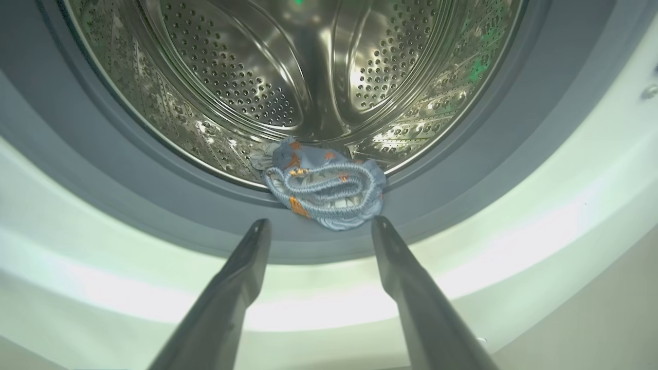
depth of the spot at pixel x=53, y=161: 11.9 centimeters
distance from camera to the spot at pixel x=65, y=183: 12.2 centimeters
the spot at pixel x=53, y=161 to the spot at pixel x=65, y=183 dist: 1.2 centimeters
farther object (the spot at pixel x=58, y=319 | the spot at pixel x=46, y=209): the spot at pixel x=58, y=319
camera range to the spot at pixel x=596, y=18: 10.7 centimeters
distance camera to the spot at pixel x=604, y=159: 14.2 centimeters
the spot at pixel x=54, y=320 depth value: 16.3 centimeters
